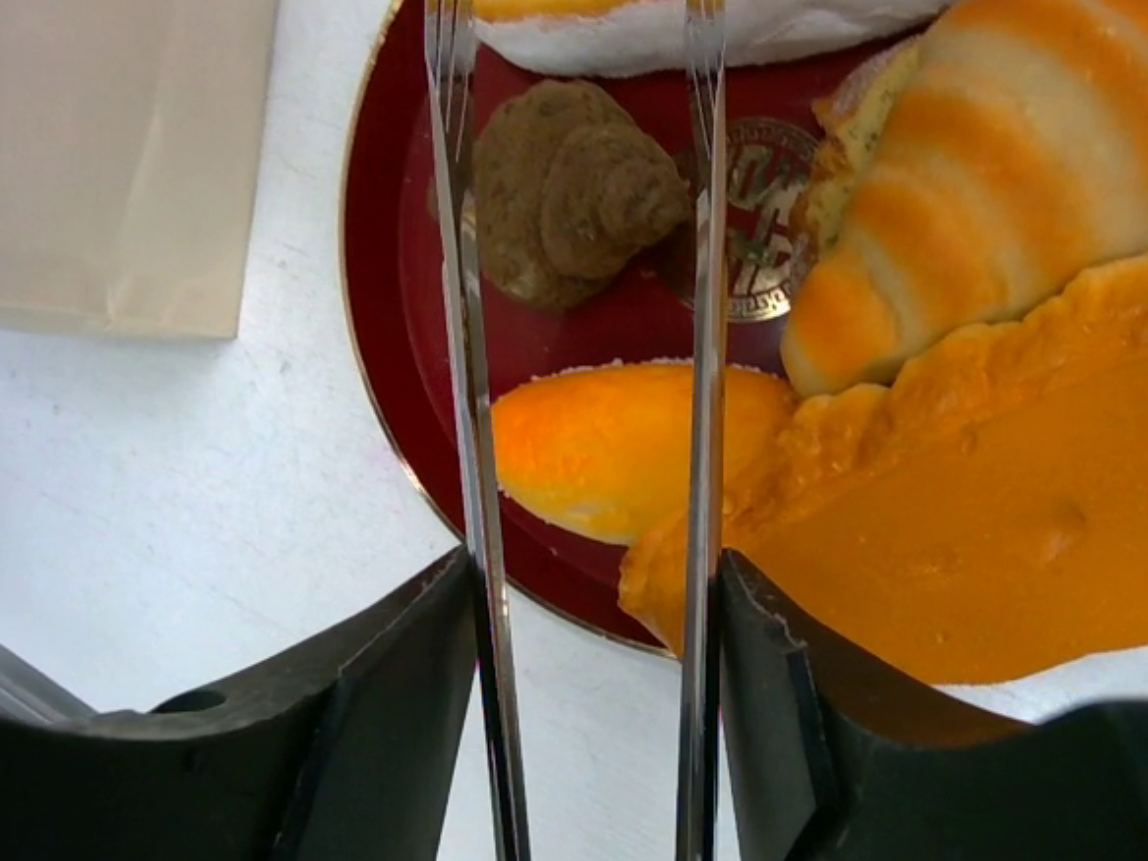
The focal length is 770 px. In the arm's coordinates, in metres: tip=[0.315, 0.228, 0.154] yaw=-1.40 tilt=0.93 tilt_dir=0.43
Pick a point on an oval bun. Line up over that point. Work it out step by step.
Oval bun: at (600, 453)
Spot straight below the gripper: (673, 542)
Offset right in the picture ≈ -0.028 m
Offset up in the picture ≈ 0.024 m
Picture right, in the arm's axes = (cos(yaw), sin(yaw)) = (cos(-1.40), sin(-1.40)) = (0.170, -0.985)
Picture up, in the arm's axes = (-sin(yaw), cos(yaw)) = (0.985, 0.170)
Move = offset right × picture right + offset up × picture up = -0.028 × (0.170, -0.985) + 0.024 × (0.985, 0.170) = (0.019, 0.032) m
Target = tip + move = (0.315, 0.228) + (0.019, 0.032) = (0.334, 0.260) m
Length of the move = √(0.019² + 0.032²) = 0.037 m
Lined up before moving (within 0.02 m)? 0.037 ≥ 0.02, so no
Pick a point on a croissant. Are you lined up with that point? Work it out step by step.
Croissant: at (1023, 173)
Spot straight below the gripper: (673, 542)
Offset right in the picture ≈ 0.082 m
Offset up in the picture ≈ 0.087 m
Picture right, in the arm's axes = (cos(yaw), sin(yaw)) = (cos(-1.40), sin(-1.40)) = (0.170, -0.985)
Picture up, in the arm's axes = (-sin(yaw), cos(yaw)) = (0.985, 0.170)
Move = offset right × picture right + offset up × picture up = 0.082 × (0.170, -0.985) + 0.087 × (0.985, 0.170) = (0.100, -0.066) m
Target = tip + move = (0.315, 0.228) + (0.100, -0.066) = (0.415, 0.162) m
Length of the move = √(0.100² + (-0.066)²) = 0.120 m
Lined up (within 0.02 m)? 0.120 ≥ 0.02, so no
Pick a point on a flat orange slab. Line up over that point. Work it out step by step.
Flat orange slab: at (1023, 537)
Spot straight below the gripper: (673, 542)
Offset right in the picture ≈ 0.083 m
Offset up in the picture ≈ 0.004 m
Picture right, in the arm's axes = (cos(yaw), sin(yaw)) = (cos(-1.40), sin(-1.40)) = (0.170, -0.985)
Picture up, in the arm's axes = (-sin(yaw), cos(yaw)) = (0.985, 0.170)
Move = offset right × picture right + offset up × picture up = 0.083 × (0.170, -0.985) + 0.004 × (0.985, 0.170) = (0.018, -0.081) m
Target = tip + move = (0.315, 0.228) + (0.018, -0.081) = (0.333, 0.147) m
Length of the move = √(0.018² + (-0.081)²) = 0.083 m
Lined up before moving (within 0.02 m)? 0.083 ≥ 0.02, so no
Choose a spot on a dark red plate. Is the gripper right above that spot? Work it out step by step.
Dark red plate: at (403, 331)
Spot straight below the gripper: (673, 542)
Offset right in the picture ≈ -0.134 m
Offset up in the picture ≈ 0.075 m
Picture right, in the arm's axes = (cos(yaw), sin(yaw)) = (cos(-1.40), sin(-1.40)) = (0.170, -0.985)
Picture up, in the arm's axes = (-sin(yaw), cos(yaw)) = (0.985, 0.170)
Move = offset right × picture right + offset up × picture up = -0.134 × (0.170, -0.985) + 0.075 × (0.985, 0.170) = (0.051, 0.145) m
Target = tip + move = (0.315, 0.228) + (0.051, 0.145) = (0.366, 0.373) m
Length of the move = √(0.051² + 0.145²) = 0.154 m
Lined up (within 0.02 m)? 0.154 ≥ 0.02, so no
